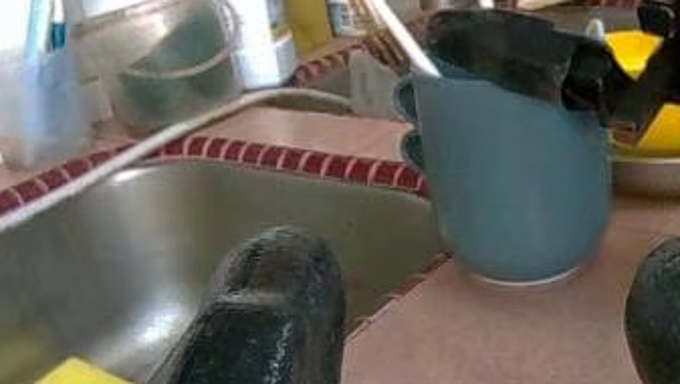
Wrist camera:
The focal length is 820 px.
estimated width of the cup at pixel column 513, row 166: 10.2 cm
